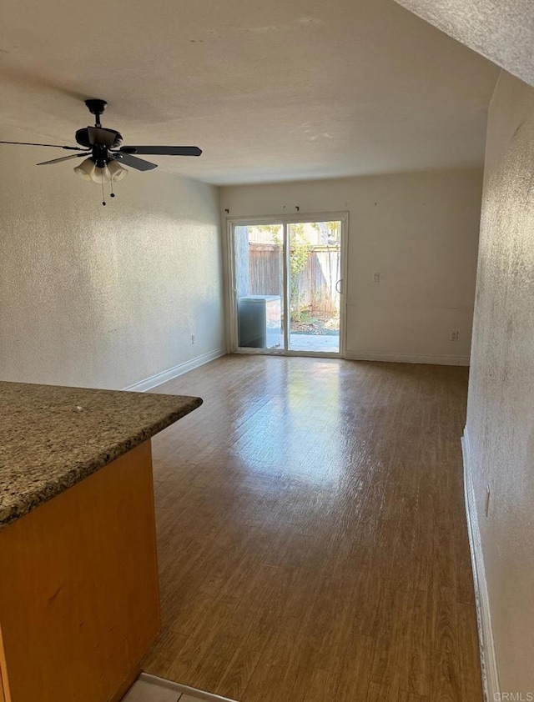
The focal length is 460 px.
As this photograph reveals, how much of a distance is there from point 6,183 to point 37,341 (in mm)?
1186

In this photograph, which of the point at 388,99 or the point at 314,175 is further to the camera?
the point at 314,175

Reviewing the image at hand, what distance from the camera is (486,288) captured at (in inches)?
96.3

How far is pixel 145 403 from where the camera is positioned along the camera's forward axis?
1.53 meters

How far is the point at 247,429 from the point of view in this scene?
12.4ft

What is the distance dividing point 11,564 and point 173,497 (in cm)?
172

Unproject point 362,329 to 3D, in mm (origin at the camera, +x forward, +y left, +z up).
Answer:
(6250, -1311, 292)

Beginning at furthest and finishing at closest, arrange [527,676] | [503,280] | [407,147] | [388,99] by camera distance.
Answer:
[407,147]
[388,99]
[503,280]
[527,676]

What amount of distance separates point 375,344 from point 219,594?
15.6 feet

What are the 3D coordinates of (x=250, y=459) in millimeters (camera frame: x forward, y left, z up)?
(3199, 114, -765)

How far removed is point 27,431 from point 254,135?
3.20 metres

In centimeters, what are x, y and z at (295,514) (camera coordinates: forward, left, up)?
(248, -16, -89)

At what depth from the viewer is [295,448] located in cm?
338

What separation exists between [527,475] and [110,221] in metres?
4.17

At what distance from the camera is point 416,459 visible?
316 centimetres

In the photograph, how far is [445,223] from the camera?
5.64 metres

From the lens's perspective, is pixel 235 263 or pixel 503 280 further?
pixel 235 263

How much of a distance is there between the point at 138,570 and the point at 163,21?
85.2 inches

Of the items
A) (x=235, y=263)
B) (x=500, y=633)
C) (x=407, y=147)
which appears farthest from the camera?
(x=235, y=263)

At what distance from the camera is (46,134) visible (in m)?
3.60

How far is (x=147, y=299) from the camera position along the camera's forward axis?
4.96 m

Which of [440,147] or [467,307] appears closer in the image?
[440,147]

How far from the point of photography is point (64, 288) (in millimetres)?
3850
